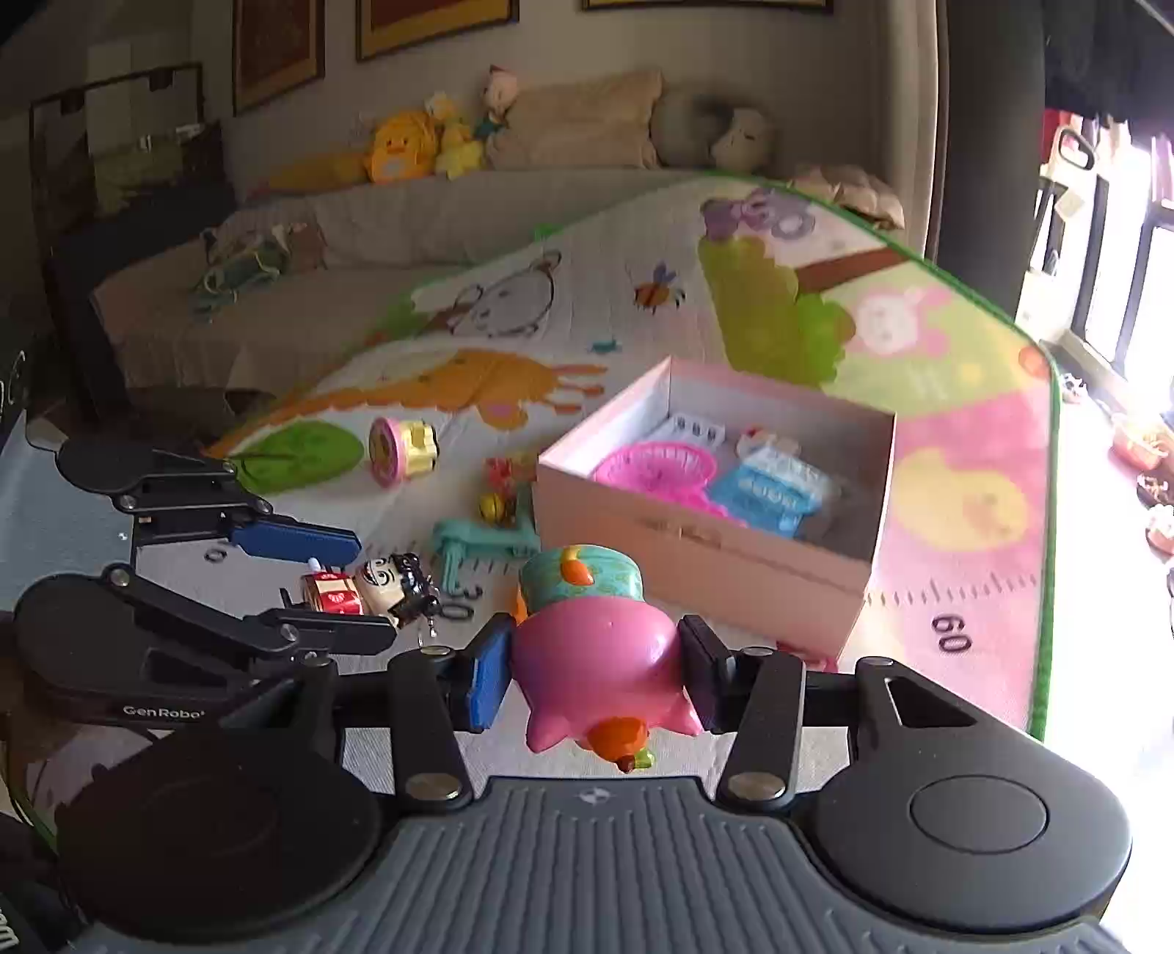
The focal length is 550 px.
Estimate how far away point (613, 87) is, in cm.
116.8
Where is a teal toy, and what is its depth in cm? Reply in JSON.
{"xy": [478, 543], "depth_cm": 33.2}
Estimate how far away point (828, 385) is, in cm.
50.7
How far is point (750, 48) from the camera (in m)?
1.031
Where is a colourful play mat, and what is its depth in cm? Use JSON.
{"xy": [968, 469], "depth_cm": 38.1}
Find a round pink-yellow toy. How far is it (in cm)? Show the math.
Pixel: (403, 448)
Opposite edges: (403, 420), (403, 483)
Size in pixels = 483 − 420 = 63 px
Real size ≈ 4.9 cm
Distance from the camera = focal length × real size ÷ size in pixels = 550 × 4.9 ÷ 63 = 42.8 cm
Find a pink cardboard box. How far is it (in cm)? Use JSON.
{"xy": [698, 547], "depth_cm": 28.3}
